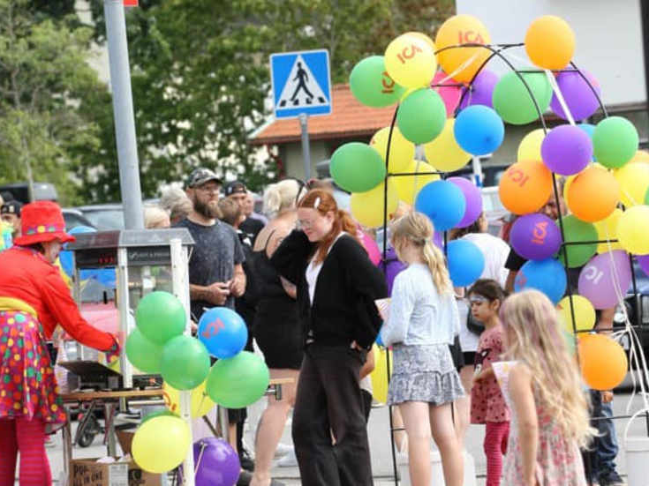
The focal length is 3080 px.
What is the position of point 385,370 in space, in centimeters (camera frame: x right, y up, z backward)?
(38, -80, -1933)

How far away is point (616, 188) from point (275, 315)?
10.3ft

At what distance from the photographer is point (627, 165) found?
17903mm

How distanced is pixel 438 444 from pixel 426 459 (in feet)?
0.88

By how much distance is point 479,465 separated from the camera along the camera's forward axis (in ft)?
70.8

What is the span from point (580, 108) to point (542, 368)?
5.17m

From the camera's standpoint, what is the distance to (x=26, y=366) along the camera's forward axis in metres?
16.6

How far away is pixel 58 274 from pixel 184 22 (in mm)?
60083

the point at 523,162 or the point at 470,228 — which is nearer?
the point at 523,162

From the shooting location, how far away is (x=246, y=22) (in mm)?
79493

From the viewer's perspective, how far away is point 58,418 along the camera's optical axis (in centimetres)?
1689

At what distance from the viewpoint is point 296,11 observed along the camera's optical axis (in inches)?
2929

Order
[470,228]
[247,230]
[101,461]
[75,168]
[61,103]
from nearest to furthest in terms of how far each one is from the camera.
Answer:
1. [101,461]
2. [470,228]
3. [247,230]
4. [61,103]
5. [75,168]

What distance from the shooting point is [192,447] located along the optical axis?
16860mm

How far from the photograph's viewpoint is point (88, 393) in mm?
16494

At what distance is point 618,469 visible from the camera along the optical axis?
67.1 ft

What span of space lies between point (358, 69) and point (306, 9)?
5521 centimetres

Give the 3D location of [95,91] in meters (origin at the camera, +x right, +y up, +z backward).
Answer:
(-5.05, 3.35, -67.90)

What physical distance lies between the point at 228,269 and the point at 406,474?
110 inches

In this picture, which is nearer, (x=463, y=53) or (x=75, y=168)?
(x=463, y=53)

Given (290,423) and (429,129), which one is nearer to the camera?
(429,129)

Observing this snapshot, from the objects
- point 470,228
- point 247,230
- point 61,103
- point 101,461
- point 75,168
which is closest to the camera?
point 101,461

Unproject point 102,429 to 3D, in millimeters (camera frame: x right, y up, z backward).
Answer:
(-1924, -1617, -26700)
